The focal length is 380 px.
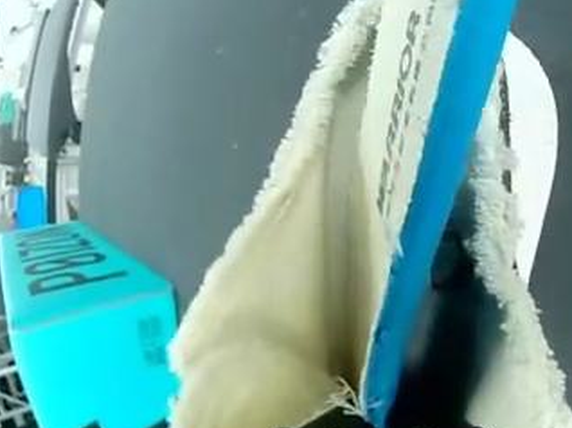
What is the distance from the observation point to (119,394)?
28.5 centimetres

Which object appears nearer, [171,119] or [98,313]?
[98,313]

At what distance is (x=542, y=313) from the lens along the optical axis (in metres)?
0.119

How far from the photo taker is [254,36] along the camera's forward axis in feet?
0.768

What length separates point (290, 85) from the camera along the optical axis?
0.689ft

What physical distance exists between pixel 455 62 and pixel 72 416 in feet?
1.125

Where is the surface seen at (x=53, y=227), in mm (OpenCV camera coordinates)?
(-375, 8, 523)

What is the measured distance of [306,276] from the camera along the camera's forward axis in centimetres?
12.1

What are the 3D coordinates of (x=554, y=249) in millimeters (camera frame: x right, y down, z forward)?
(99, 11, 115)

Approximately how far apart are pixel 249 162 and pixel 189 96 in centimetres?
10.0

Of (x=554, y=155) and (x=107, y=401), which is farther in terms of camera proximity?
(x=107, y=401)

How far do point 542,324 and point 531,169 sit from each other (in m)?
0.061

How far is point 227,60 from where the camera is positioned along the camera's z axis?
0.255 meters

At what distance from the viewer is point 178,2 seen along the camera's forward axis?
320 millimetres

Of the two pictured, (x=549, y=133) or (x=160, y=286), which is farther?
(x=160, y=286)

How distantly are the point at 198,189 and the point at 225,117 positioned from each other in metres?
0.060

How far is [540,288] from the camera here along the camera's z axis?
0.392ft

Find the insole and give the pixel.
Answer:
[441, 56]
